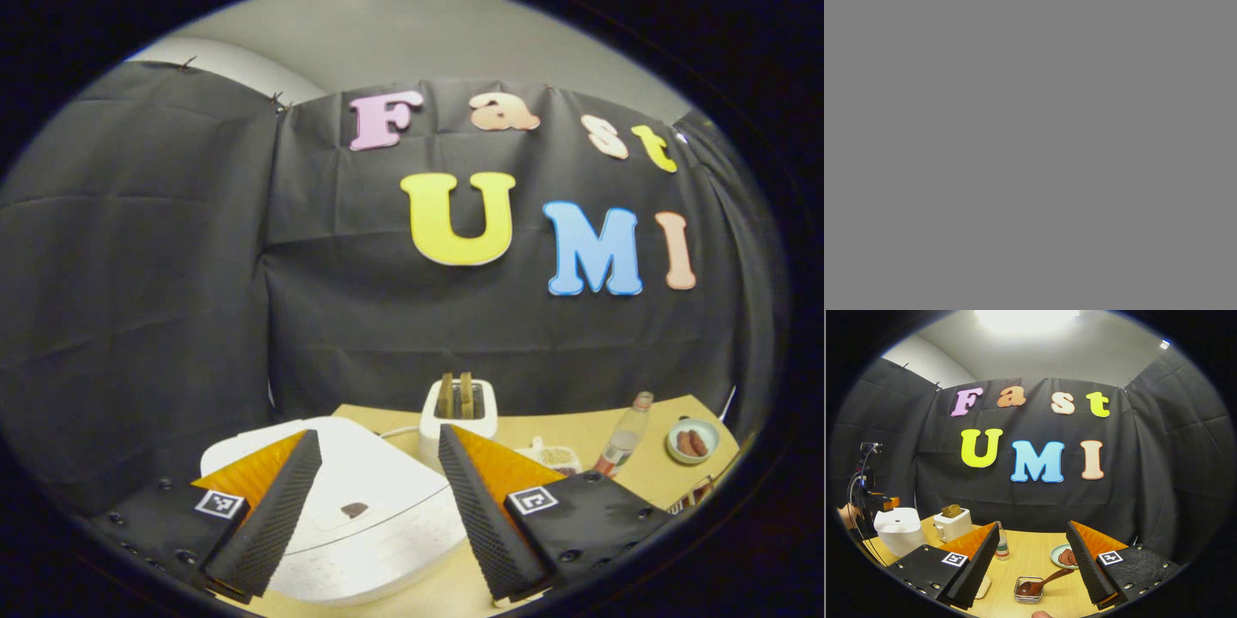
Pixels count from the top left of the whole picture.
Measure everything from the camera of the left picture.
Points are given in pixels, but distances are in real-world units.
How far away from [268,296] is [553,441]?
3.484ft

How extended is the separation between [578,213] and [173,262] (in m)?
1.212

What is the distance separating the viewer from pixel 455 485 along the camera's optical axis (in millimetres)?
104

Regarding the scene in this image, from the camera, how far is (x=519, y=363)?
78.3cm

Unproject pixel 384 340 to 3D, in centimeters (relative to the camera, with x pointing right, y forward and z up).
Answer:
(-8.4, 84.9, -11.5)

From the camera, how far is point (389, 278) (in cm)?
82.8

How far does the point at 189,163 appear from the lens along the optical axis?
0.550 m

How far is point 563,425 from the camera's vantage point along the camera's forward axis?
572mm

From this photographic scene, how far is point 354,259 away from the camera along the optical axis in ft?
2.788

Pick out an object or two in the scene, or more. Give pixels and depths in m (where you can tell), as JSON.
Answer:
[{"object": "white toaster", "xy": [457, 410], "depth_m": 0.463}, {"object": "white rice cooker", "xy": [351, 514]}]

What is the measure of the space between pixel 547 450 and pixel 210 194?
1.266 m

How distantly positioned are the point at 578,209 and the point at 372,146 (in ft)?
2.451

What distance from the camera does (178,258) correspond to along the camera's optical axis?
1.897ft

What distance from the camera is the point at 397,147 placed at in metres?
0.810

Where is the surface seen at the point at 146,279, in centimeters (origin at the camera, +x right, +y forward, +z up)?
(-70.5, 47.6, 9.5)

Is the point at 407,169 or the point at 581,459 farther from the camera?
the point at 407,169

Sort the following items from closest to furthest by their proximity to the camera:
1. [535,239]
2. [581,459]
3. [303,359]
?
[581,459] → [535,239] → [303,359]
